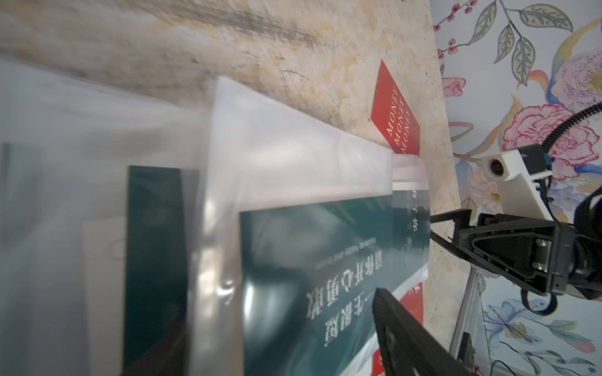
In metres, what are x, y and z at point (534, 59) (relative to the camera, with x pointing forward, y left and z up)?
(0.434, -0.488, 0.239)

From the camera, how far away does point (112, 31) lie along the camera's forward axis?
92mm

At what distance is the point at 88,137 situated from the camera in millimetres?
84

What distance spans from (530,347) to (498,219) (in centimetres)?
61.7

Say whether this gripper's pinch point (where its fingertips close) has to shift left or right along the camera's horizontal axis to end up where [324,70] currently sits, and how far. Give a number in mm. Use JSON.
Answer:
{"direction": "right", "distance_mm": 24}

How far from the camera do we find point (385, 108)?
0.883 ft

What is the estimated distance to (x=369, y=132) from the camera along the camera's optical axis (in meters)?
0.239

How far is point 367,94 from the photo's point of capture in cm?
24.1

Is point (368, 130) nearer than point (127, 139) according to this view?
No

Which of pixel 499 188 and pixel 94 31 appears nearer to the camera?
pixel 94 31

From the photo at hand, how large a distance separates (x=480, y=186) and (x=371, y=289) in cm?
58.9

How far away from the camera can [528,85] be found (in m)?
0.450

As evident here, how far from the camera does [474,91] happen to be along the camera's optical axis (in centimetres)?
51.0

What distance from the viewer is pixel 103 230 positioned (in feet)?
0.279

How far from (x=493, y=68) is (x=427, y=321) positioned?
0.529 meters

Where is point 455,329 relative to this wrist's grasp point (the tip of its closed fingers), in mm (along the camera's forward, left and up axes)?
(331, -319, -227)

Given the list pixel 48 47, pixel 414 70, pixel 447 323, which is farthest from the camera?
pixel 447 323

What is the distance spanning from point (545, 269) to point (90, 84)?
1.137 ft

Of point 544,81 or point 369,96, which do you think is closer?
point 369,96

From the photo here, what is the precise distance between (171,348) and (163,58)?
0.380ft

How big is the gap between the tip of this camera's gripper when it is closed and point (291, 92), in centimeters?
13.3

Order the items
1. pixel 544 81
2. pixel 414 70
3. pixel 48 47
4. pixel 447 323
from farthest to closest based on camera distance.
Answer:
1. pixel 544 81
2. pixel 447 323
3. pixel 414 70
4. pixel 48 47

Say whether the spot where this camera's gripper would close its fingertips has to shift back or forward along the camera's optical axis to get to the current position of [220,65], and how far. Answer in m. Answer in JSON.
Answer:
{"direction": "forward", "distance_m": 0.029}

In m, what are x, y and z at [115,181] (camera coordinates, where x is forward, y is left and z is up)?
(0.089, 0.077, 0.001)

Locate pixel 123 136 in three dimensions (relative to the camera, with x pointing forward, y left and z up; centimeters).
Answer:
(9.2, 7.6, 1.9)

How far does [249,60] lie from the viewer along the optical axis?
139 millimetres
